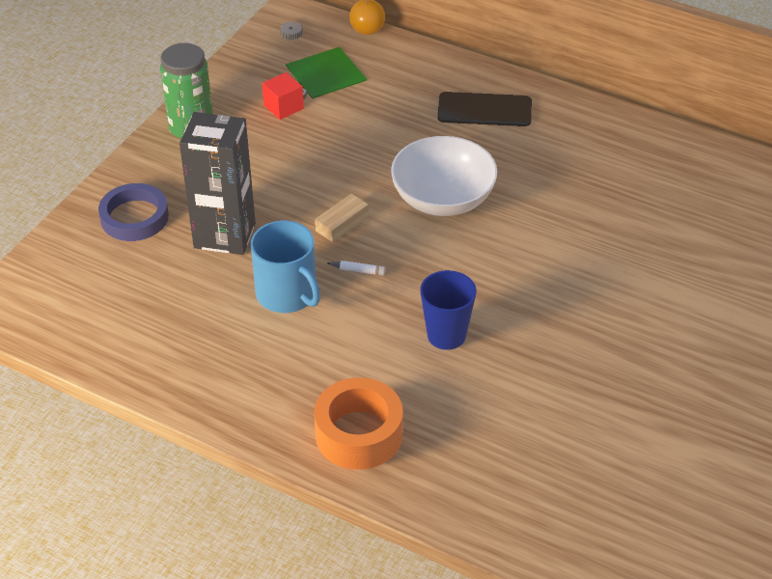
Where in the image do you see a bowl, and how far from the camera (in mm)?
(444, 175), 2267 mm

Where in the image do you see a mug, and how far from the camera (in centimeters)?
(285, 278), 202.6 centimeters

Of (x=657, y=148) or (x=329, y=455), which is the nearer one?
(x=329, y=455)

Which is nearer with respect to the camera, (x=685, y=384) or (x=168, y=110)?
(x=685, y=384)

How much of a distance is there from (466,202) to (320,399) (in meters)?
0.418

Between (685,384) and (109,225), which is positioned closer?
(685,384)

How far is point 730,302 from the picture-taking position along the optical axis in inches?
82.10

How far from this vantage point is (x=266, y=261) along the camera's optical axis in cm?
201.0

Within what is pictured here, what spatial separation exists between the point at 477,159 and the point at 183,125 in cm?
46.1

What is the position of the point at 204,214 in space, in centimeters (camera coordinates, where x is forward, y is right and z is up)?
(211.1, -25.9, 10.6)

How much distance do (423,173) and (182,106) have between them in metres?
0.384

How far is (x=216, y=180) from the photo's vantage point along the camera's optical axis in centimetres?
205.9

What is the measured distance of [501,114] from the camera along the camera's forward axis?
7.756 feet

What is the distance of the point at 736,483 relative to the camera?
1.866m

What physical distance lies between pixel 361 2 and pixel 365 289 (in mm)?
624

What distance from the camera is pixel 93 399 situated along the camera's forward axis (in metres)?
1.983

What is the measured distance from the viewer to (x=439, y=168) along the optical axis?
2269 mm

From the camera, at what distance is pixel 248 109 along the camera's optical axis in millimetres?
2389

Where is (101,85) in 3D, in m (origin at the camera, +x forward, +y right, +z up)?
(3.517, -0.674, 0.484)
